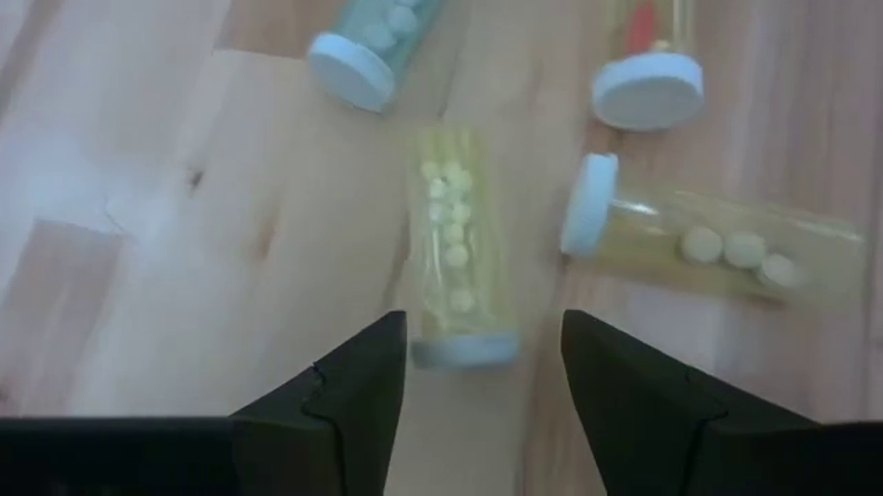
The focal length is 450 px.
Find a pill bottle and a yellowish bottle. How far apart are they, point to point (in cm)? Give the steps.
Pill bottle: at (679, 239), depth ≈ 12.2 cm
Yellowish bottle: at (649, 94), depth ≈ 11.3 cm
Offset in the image plane ≈ 3.9 cm
Depth offset = 12.2 − 11.3 = 0.9 cm
Total distance = √(offset in the image plane² + depth offset²) = √(3.9² + 0.9²) = 4.0 cm
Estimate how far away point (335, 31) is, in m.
0.127
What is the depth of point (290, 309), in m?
0.135
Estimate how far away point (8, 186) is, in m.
0.161
